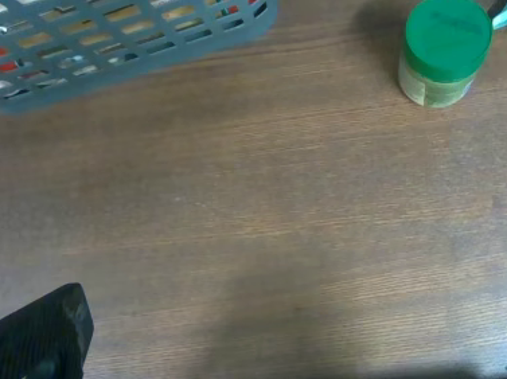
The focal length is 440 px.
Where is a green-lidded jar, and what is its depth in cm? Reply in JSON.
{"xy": [449, 28], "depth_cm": 33.7}
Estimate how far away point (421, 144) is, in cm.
40.1
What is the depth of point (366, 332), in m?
0.361
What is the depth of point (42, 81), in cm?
40.5
